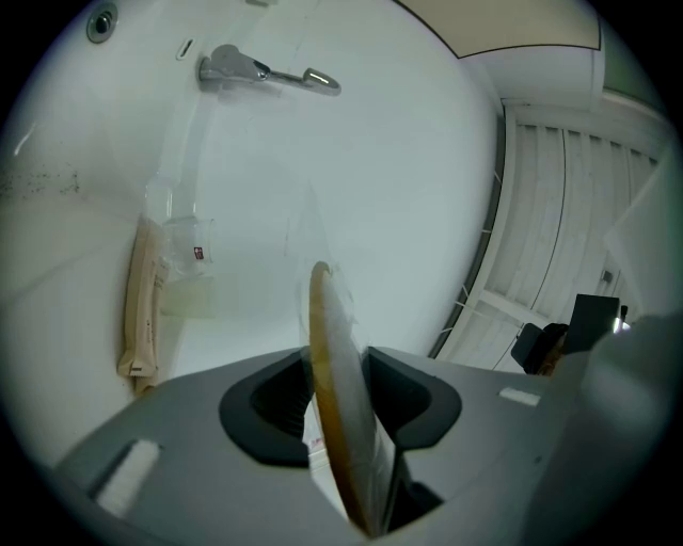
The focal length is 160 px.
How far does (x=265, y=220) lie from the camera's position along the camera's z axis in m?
0.329

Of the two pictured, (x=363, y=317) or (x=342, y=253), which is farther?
(x=363, y=317)

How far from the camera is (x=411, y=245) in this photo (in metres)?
0.635

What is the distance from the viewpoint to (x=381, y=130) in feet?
1.241

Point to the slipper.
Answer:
[329,353]

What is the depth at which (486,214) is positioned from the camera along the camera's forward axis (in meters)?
1.108

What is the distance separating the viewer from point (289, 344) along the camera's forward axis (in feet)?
1.614

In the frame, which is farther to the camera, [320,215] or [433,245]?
[433,245]

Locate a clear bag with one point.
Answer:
[190, 252]

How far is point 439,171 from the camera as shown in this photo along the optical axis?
57.0 cm

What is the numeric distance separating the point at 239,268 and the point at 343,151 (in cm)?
38.0

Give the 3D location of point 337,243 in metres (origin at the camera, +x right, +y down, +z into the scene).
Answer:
(-0.012, -0.077, 0.449)

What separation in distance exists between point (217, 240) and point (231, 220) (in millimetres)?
53

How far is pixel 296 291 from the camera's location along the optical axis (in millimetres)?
436

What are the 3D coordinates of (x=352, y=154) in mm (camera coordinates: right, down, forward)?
(28, -308, 369)

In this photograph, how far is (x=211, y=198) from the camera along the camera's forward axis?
0.254 m

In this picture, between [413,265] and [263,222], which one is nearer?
[263,222]

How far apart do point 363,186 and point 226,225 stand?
1.180 ft

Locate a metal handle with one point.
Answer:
(268, 74)

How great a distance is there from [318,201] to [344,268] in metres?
0.212
